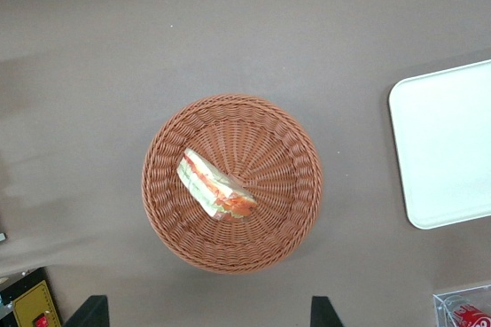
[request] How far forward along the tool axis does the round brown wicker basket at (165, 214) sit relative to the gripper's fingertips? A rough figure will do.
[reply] Still 42 cm.
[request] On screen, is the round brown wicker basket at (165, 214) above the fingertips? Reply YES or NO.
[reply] YES.
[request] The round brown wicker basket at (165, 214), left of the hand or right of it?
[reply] Hmm, left.
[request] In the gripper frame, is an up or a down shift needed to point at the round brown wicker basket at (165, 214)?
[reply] Move down.
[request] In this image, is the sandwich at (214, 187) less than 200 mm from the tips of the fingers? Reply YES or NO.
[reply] NO
